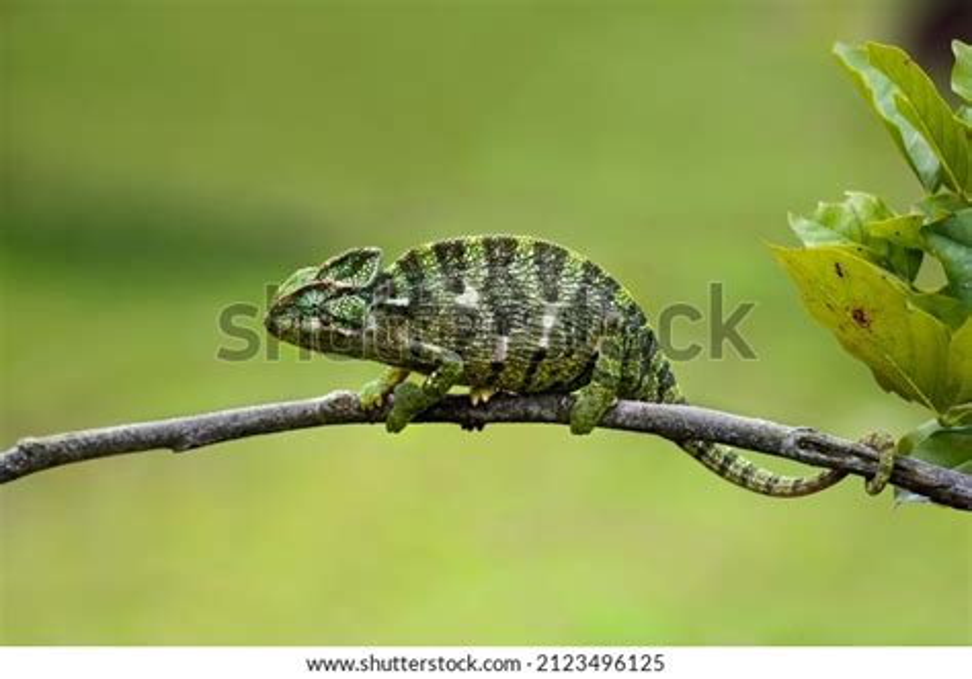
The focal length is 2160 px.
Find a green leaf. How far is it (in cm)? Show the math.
Position in the image: (874, 321)
Edges: (774, 249), (952, 396)
Span in the image = sqrt((952 - 774)**2 + (396 - 249)**2) = 231 px
True span ~ 8.1 cm
Depth = focal length * true span / span in the image = 2160 * 8.1 / 231 = 75.7 cm
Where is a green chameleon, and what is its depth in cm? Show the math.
Position in the image: (497, 335)
Edges: (292, 277), (845, 474)
Span in the image = sqrt((845 - 292)**2 + (474 - 277)**2) = 587 px
True span ~ 25.1 cm
Depth = focal length * true span / span in the image = 2160 * 25.1 / 587 = 92.4 cm
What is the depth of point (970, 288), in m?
0.76
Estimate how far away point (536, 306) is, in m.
0.93
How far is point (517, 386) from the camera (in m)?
0.92
